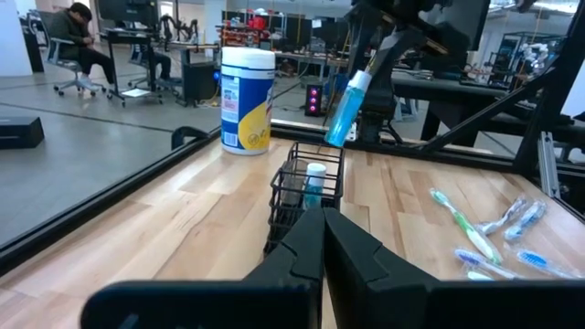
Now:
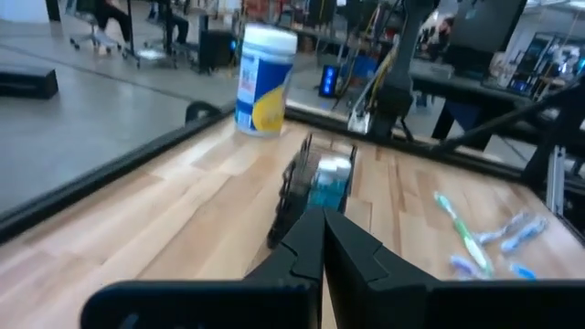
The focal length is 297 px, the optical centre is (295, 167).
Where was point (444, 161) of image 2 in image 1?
[436, 159]
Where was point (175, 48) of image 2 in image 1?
[159, 85]
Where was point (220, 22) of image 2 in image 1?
[202, 55]
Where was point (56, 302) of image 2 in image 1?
out of view
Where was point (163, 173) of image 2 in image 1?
[150, 200]
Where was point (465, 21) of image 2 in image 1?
[435, 26]
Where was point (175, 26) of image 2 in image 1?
[158, 63]
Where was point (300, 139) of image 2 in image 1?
[287, 150]
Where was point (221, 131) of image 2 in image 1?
[208, 153]
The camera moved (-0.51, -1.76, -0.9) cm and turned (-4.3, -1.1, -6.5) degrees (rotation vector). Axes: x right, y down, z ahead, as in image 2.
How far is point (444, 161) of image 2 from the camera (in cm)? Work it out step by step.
Same point in image 1: (436, 159)
Lens distortion: small
Without the rotation = (436, 159) rotated by (4.3, 1.1, 6.5) degrees = (445, 153)
Shift in y = 153 - 161 = -8 px, too small to triangulate
Estimated depth ≈ 68.8 cm
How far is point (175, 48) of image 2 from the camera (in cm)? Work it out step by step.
Same point in image 1: (159, 85)
Lens distortion: small
Without the rotation = (159, 85) rotated by (4.3, 1.1, 6.5) degrees = (174, 46)
Shift in y = 46 - 48 = -2 px, too small to triangulate
Estimated depth ≈ 365.2 cm
